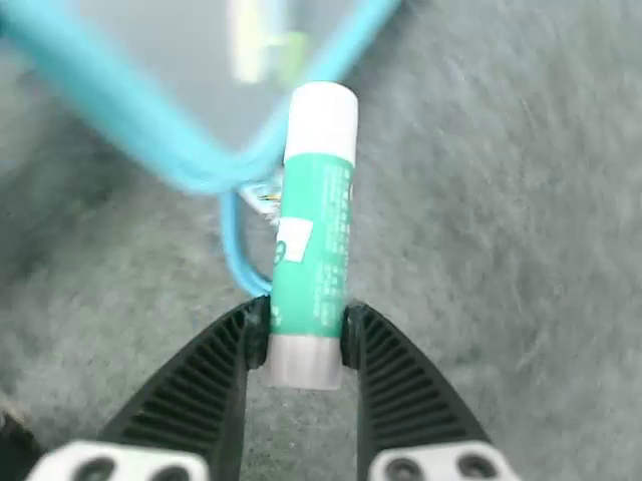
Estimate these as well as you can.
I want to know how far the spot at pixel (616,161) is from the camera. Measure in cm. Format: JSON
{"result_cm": 29.3}
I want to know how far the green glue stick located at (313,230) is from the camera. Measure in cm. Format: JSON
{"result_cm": 12.2}
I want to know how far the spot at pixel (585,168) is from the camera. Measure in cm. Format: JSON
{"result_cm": 29.1}
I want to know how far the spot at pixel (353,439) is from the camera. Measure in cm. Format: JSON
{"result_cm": 28.9}
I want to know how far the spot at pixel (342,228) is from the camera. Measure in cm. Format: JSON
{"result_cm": 12.7}
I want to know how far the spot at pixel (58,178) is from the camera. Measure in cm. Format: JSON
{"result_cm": 25.2}
